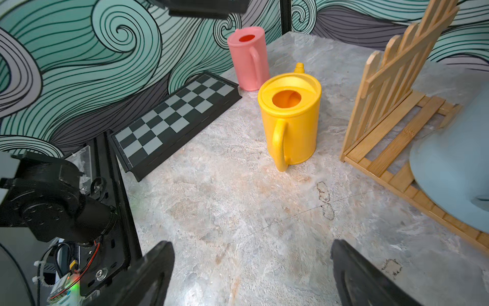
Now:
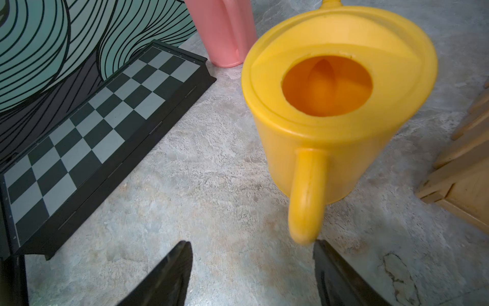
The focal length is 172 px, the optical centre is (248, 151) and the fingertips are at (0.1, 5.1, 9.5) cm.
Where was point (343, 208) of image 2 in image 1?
[303, 164]
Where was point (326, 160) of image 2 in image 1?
[285, 123]
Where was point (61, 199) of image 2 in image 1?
[154, 148]
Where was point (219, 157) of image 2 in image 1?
[240, 138]
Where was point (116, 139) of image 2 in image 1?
[184, 121]
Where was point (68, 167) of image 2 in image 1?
[156, 133]
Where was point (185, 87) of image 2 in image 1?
[224, 98]
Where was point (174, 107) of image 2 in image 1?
[216, 109]
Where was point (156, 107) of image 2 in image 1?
[207, 108]
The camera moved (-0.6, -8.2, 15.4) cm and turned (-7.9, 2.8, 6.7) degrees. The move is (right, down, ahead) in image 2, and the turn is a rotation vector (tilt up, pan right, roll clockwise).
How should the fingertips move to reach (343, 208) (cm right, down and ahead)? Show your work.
Same point in image 1: (303, 164)
Lens distortion: small
Corrected for the turn = (303, 164) rotated by (7.9, -2.8, -6.7) degrees = (294, 134)
Parallax in y = 134 - 208 = -74 px
Pixels from centre = 134 - 151 = -17 px
Depth = (focal length × move down - pixels from centre × move ahead) / parallax = (172 × (-8.2) - (-17) × 15.4) / (-74) = (-1410.4 - (-261.8)) / (-74) = -1148.6 / (-74) = 15.5 cm
Right of the camera ≈ 8.6 cm
Down from the camera ≈ 4.9 cm
Offset = (right, down, depth) - fingertips = (8.6, 4.9, 15.5) - (0.1, 5.1, 9.5) = (8.5, -0.2, 6.0) cm
Is that point where the fingertips would close? no
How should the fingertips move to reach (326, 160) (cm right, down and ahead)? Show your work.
Same point in image 1: (285, 123)
Lens distortion: small, but non-square pixels can throw off triangulation
Depth ≈ 8.4 cm
Right of the camera = (x - centre x) × depth / focal length = (326 - 248) × 8.4 / 172 = 3.8 cm
Down from the camera = (y - centre y) × depth / focal length = (160 - 151) × 8.4 / 172 = 0.4 cm
Offset = (right, down, depth) - fingertips = (3.8, 0.4, 8.4) - (0.1, 5.1, 9.5) = (3.7, -4.7, -1.1) cm
Is that point where the fingertips would close? no
